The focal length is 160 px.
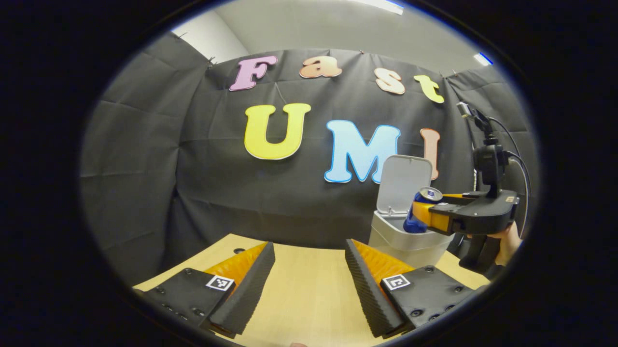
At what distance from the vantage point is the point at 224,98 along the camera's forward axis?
69.6cm

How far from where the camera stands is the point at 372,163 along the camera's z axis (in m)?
0.639

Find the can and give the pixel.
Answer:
(410,223)

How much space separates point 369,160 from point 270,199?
49.6cm

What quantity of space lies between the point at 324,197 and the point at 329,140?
295mm

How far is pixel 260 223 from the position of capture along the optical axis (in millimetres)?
724

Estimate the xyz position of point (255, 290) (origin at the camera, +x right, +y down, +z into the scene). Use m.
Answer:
(-0.036, 0.088, 0.074)

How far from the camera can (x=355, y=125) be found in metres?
0.665

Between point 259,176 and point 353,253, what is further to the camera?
point 259,176

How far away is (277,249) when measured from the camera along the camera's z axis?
662 mm

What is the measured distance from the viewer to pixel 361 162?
64.3 cm

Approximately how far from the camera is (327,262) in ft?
1.863

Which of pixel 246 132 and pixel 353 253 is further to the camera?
pixel 246 132

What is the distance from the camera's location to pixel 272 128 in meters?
0.693

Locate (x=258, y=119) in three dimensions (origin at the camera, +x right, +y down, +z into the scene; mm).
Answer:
(-241, -328, 681)

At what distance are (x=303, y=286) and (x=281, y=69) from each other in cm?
117.0

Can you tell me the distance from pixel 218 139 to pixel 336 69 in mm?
793
